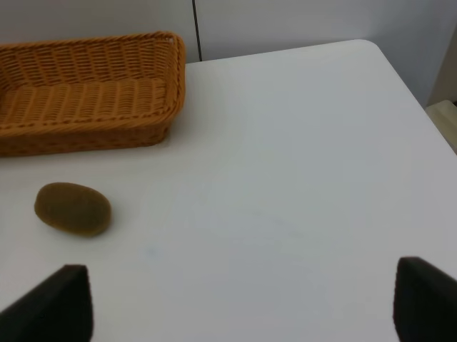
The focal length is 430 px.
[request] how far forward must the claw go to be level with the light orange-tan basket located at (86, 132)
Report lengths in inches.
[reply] 15.1
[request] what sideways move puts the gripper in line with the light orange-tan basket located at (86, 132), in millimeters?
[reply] 167 left
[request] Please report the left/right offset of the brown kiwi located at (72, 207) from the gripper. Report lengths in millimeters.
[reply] 157 left
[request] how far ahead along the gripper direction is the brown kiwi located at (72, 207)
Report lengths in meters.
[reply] 0.286
